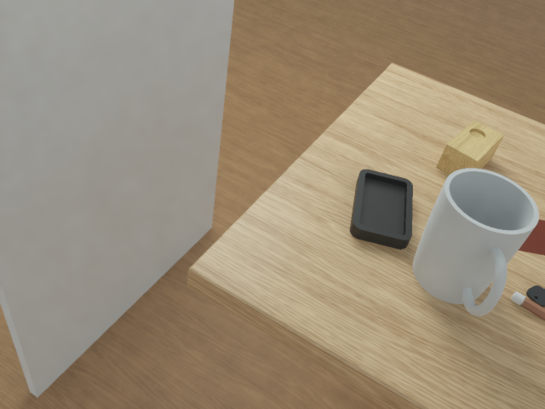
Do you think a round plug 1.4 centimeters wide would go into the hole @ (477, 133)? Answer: Yes
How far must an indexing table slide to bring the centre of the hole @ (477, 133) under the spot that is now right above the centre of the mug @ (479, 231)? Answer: 23.1 centimeters
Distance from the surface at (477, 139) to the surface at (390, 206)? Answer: 17.2 centimeters
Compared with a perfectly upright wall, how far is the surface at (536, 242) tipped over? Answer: 79°
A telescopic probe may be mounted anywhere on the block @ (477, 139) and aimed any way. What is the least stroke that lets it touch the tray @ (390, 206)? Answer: 7.3 centimeters
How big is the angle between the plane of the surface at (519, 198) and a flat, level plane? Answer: 90°
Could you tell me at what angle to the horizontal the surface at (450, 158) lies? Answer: 90°
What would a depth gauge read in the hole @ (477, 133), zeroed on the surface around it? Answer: 0.5 centimeters
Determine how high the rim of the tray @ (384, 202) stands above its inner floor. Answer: 0.8 centimeters
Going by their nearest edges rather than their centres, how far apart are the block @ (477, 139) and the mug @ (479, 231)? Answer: 12.6 centimeters
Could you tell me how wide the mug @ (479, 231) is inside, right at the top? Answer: 8.0 centimeters
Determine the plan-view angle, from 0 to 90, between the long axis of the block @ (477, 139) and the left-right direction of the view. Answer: 49°
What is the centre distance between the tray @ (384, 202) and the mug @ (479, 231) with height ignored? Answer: 10.7 centimeters
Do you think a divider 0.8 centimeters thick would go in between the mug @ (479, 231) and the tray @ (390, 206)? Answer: Yes
